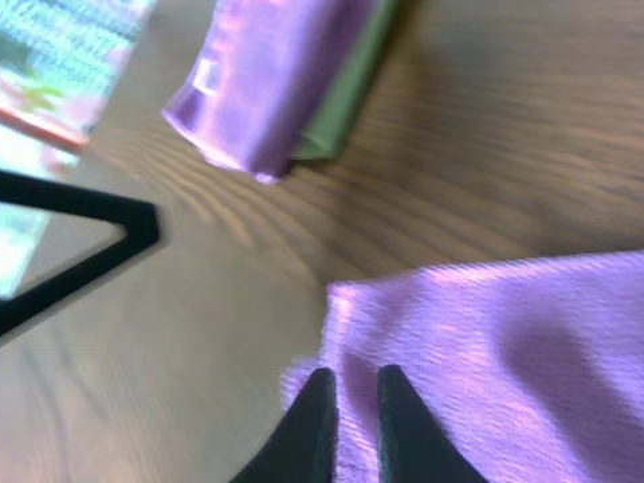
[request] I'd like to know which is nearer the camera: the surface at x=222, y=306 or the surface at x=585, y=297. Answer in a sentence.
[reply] In the comparison between the surface at x=222, y=306 and the surface at x=585, y=297, the closer to the camera is the surface at x=585, y=297.
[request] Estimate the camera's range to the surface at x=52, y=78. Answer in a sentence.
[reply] From the look of it, the surface at x=52, y=78 is 822 mm from the camera.
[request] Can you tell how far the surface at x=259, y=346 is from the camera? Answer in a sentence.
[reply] The surface at x=259, y=346 has a depth from the camera of 261 mm.
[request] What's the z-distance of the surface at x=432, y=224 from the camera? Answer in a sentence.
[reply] The surface at x=432, y=224 appears at a camera distance of 204 mm.
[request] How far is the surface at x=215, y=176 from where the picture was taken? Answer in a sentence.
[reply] The surface at x=215, y=176 appears at a camera distance of 361 mm.
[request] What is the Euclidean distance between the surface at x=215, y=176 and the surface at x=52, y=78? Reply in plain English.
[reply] Straight-line distance, the surface at x=215, y=176 to the surface at x=52, y=78: 659 mm.
